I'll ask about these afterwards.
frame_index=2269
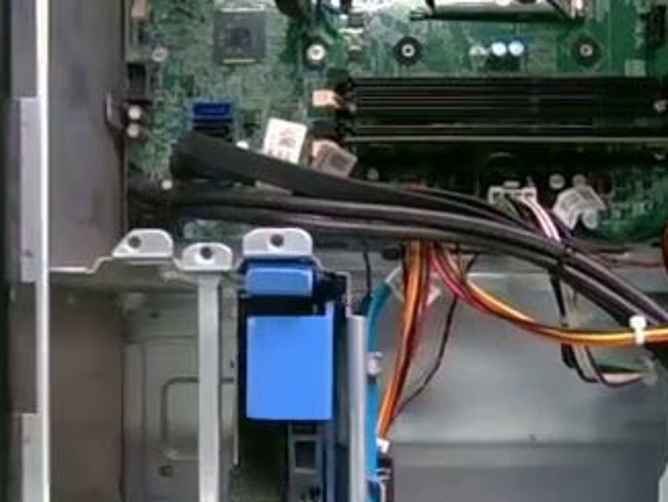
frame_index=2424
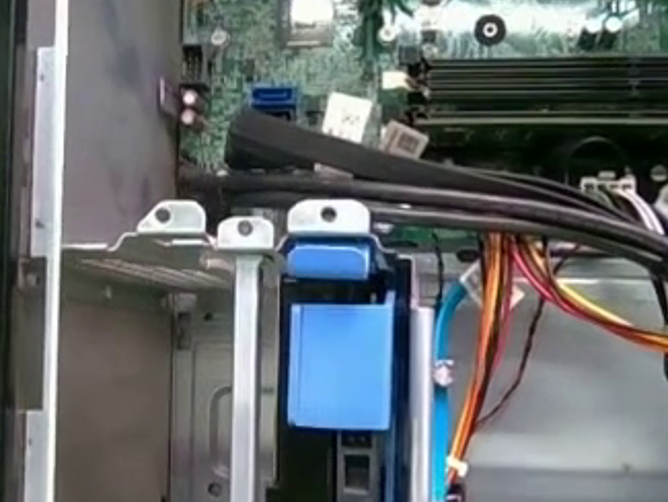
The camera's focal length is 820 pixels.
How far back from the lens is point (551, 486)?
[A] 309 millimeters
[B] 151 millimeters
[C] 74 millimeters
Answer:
A
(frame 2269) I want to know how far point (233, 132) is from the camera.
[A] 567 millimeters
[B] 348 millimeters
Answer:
B
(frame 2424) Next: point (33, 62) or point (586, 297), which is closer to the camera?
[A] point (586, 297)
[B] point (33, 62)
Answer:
B
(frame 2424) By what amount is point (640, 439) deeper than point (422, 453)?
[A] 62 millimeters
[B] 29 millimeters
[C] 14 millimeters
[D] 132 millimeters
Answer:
D
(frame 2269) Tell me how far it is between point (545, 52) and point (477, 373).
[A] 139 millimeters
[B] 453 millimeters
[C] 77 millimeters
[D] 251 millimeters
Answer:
A
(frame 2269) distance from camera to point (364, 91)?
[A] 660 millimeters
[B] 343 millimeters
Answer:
B
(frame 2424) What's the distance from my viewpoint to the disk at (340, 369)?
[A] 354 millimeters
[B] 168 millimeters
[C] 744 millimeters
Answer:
B
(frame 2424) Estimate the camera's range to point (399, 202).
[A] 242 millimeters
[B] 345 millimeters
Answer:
A
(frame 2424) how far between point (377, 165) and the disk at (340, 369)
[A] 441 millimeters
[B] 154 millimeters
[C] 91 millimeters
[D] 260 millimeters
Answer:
C
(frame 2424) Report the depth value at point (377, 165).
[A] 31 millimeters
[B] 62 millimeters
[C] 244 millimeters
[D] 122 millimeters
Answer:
C
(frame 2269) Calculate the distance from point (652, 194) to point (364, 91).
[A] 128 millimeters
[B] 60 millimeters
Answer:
A
